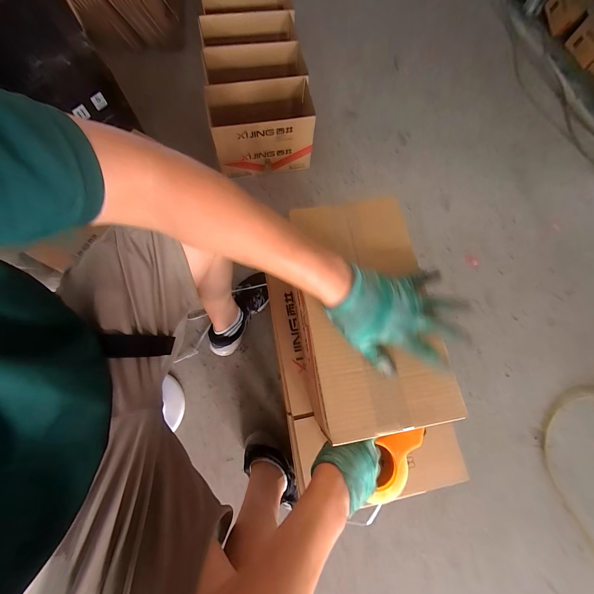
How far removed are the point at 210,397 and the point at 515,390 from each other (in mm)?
918

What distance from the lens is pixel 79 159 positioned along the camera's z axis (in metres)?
0.223

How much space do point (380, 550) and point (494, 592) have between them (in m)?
0.305

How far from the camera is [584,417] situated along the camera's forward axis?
799 mm

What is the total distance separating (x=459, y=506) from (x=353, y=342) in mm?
709

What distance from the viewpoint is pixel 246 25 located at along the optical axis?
100.8 centimetres

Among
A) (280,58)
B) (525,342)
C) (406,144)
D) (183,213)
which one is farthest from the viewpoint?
(406,144)

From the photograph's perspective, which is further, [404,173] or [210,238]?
[404,173]

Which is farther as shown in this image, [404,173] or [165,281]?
[404,173]

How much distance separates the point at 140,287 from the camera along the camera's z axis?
402 mm

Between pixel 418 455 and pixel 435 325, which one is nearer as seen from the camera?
pixel 435 325

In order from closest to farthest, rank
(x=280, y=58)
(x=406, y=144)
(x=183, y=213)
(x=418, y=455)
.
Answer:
(x=183, y=213) → (x=418, y=455) → (x=280, y=58) → (x=406, y=144)

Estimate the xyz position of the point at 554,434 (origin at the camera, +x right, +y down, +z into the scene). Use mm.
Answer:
(751, 401, 782)

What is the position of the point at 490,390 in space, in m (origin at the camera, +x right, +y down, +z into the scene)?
(0.592, 0.286, 0.819)

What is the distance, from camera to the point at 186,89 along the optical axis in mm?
1226

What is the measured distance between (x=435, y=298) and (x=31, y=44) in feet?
3.441

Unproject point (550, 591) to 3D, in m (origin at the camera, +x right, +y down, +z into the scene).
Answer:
(0.631, 0.734, 0.667)

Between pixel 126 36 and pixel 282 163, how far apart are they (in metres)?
0.882

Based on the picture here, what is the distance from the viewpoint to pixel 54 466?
10.01 inches

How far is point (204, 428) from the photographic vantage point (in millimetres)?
755

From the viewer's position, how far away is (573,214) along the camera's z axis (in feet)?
3.314

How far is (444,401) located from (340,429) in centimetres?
13.6

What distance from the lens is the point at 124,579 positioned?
1.039 ft
